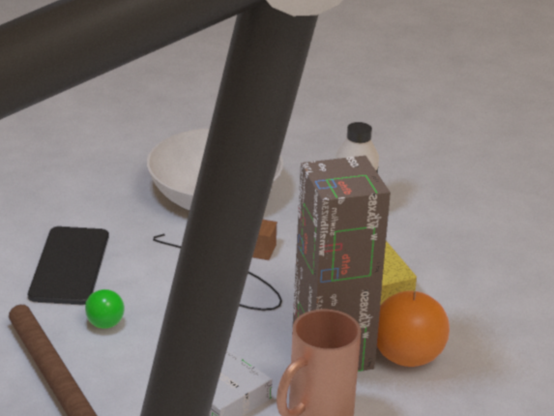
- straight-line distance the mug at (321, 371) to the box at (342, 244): 0.13 meters
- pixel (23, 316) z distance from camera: 1.47 meters
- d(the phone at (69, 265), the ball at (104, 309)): 0.13 meters
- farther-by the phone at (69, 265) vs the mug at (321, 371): 0.26 meters
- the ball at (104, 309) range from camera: 1.47 meters
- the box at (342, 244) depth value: 1.35 meters
